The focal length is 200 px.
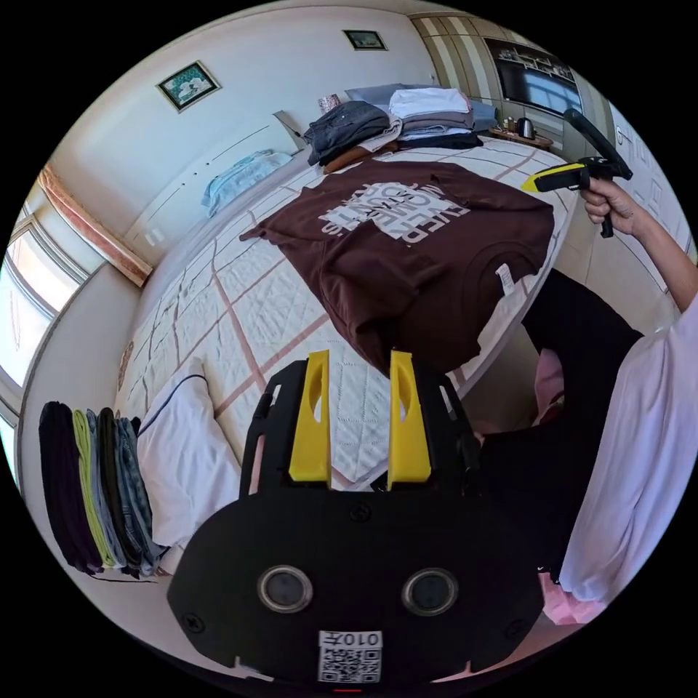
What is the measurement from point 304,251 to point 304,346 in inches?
7.51

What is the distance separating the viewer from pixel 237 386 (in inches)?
9.73

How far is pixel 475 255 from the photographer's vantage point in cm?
21.4

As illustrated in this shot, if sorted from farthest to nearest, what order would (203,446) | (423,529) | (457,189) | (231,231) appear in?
(231,231) → (457,189) → (203,446) → (423,529)

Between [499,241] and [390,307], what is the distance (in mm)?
198

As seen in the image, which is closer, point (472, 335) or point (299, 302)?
point (472, 335)

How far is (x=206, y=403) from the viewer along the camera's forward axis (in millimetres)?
228

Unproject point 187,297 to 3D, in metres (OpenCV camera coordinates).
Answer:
(-0.492, -0.177, 0.481)

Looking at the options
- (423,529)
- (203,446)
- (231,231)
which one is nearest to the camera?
(423,529)

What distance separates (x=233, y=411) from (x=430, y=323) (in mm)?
261

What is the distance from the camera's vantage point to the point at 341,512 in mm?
46

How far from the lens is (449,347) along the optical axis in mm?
203

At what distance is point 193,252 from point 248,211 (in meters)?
0.40

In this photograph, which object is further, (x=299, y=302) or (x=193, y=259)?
(x=193, y=259)

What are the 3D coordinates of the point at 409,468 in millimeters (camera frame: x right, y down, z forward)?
(20, 39, 62)

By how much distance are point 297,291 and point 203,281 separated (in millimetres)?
419

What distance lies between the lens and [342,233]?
307 mm

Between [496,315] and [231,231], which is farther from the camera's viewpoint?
[231,231]

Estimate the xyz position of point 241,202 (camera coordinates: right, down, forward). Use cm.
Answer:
(-62.2, -87.6, 86.7)

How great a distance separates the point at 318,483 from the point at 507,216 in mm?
412

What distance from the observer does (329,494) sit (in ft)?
0.17

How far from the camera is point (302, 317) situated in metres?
0.26

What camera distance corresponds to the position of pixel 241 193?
108.4 centimetres
